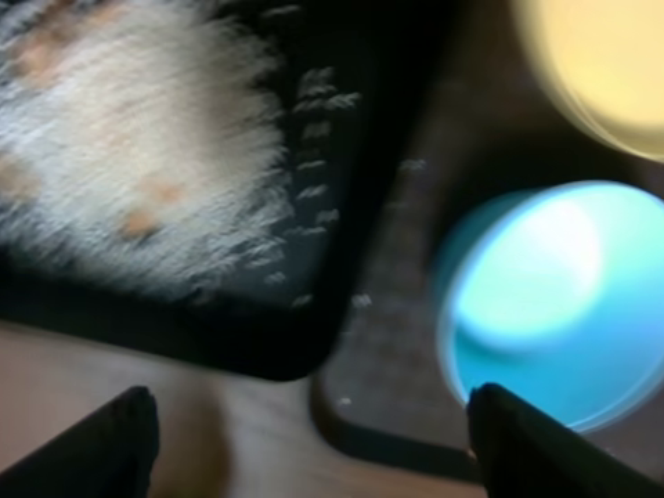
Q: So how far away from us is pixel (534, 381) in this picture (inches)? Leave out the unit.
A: 9.7
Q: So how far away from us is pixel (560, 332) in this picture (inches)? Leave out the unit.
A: 10.0
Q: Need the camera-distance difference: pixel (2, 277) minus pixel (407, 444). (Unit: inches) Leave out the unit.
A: -3.0
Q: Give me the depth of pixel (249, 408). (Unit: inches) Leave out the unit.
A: 9.5
